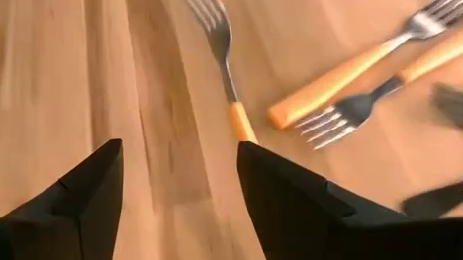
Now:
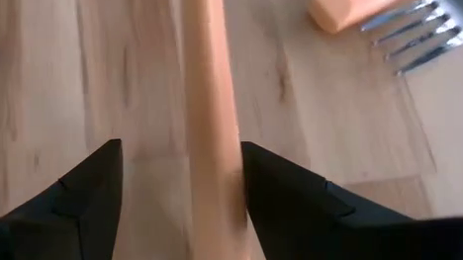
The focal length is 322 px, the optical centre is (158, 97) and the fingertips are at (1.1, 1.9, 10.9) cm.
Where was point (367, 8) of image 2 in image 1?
[296, 115]
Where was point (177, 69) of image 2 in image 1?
[200, 157]
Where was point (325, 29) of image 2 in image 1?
[276, 127]
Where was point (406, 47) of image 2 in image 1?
[319, 135]
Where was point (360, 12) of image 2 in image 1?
[293, 117]
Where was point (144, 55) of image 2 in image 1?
[181, 146]
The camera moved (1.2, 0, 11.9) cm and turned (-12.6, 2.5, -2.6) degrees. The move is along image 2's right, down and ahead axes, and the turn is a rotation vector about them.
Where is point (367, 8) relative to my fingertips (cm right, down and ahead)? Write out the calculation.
In image 1: (296, 115)
Lens distortion: small
Corrected for the turn = (296, 115) rotated by (12.6, -2.5, 2.6) degrees = (282, 50)
Parallax in x = 282 - 367 = -85 px
Pixels from centre = 282 - 158 = 124 px
Depth = (focal length * move right - pixels from centre * move ahead) / parallax = (322 * 1.2 - 124 * 11.9) / (-85) = (386.4 - 1475.6) / (-85) = -1089.2 / (-85) = 12.8 cm
Right of the camera = (x - centre x) * depth / focal length = (367 - 158) * 12.8 / 322 = 8.3 cm
Down from the camera = (y - centre y) * depth / focal length = (8 - 97) * 12.8 / 322 = -3.5 cm
From the fingertips = (right, down, depth) - fingertips = (8.3, -3.5, 12.8) - (1.1, 1.9, 10.9) = (7.2, -5.4, 1.9) cm
Between the fingers? no
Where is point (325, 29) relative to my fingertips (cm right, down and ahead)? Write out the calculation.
In image 1: (276, 127)
Lens distortion: small
Corrected for the turn = (276, 127) rotated by (12.6, -2.5, 2.6) degrees = (261, 61)
Parallax in x = 261 - 325 = -64 px
Pixels from centre = 261 - 158 = 103 px
Depth = (focal length * move right - pixels from centre * move ahead) / parallax = (322 * 1.2 - 103 * 11.9) / (-64) = (386.4 - 1225.7) / (-64) = -839.3 / (-64) = 13.1 cm
Right of the camera = (x - centre x) * depth / focal length = (325 - 158) * 13.1 / 322 = 6.8 cm
Down from the camera = (y - centre y) * depth / focal length = (29 - 97) * 13.1 / 322 = -2.8 cm
From the fingertips = (right, down, depth) - fingertips = (6.8, -2.8, 13.1) - (1.1, 1.9, 10.9) = (5.7, -4.7, 2.2) cm
Between the fingers? no
